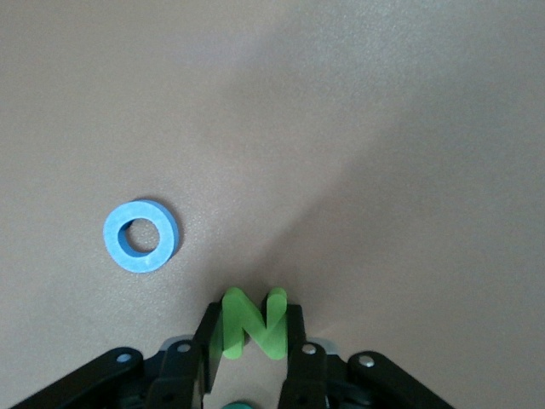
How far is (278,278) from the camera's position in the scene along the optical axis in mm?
154

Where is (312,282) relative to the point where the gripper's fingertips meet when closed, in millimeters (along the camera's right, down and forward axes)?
(28, -28, -10)

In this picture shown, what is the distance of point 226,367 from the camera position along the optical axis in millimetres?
160

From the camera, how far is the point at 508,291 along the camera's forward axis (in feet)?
0.50

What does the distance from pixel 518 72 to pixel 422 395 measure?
0.14m

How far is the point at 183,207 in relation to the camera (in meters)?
0.15

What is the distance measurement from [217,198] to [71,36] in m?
0.09

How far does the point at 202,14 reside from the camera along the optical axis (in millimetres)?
141

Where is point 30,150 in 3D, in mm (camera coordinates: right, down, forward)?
(-112, -26, 149)

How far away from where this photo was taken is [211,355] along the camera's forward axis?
5.16 inches

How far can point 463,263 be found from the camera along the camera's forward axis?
0.15 m

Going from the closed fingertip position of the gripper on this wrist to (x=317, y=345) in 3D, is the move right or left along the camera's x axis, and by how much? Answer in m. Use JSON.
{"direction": "right", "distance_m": 0.026}

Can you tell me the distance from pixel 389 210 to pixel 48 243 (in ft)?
0.52

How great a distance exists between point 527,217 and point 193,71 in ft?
0.54

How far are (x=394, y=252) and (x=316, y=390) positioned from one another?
8.1 centimetres

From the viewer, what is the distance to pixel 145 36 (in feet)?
0.47

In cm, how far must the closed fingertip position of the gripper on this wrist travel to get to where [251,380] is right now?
2.2

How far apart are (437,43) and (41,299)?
216mm

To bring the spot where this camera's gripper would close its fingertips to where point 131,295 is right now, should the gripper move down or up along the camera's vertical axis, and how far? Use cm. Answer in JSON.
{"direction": "up", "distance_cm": 2.1}

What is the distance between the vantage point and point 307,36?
0.14m

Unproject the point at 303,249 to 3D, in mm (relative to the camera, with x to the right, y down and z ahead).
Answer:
(13, 19, 152)

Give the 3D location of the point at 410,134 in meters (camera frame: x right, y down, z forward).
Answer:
(0.060, -0.033, 0.145)
